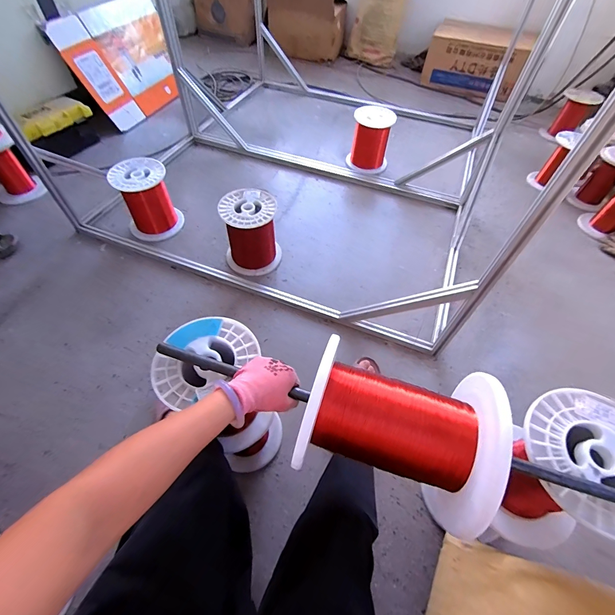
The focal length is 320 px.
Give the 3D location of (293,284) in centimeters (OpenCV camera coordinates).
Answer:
(-5.2, -8.6, 119.2)

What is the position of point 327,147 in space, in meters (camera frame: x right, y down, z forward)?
(0.111, -0.877, 1.771)

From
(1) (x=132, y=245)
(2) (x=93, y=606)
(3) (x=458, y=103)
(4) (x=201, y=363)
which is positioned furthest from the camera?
(3) (x=458, y=103)

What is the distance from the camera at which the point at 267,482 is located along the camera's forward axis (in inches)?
32.05

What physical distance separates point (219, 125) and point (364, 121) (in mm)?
753

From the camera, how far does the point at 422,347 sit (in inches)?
40.84

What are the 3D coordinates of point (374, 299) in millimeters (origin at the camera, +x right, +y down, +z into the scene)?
(240, -28, 1162)

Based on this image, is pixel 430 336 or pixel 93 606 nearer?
pixel 93 606

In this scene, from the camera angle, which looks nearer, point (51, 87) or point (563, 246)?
point (563, 246)

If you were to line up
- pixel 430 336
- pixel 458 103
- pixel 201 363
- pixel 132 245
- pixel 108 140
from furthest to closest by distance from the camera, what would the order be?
1. pixel 458 103
2. pixel 108 140
3. pixel 132 245
4. pixel 430 336
5. pixel 201 363

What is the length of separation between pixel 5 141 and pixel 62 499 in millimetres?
1574

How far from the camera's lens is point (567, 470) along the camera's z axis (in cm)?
45.0

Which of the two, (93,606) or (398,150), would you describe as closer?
(93,606)

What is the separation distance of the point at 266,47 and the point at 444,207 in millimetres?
1483

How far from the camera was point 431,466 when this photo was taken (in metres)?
0.410

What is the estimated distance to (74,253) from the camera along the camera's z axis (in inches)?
48.03

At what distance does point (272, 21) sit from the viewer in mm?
2134

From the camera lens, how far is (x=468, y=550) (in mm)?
605

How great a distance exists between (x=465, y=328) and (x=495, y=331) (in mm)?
117

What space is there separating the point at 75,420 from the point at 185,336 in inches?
24.28

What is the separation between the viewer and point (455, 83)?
216.1cm

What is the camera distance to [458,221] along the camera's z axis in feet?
4.355

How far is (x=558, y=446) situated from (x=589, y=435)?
0.065 m
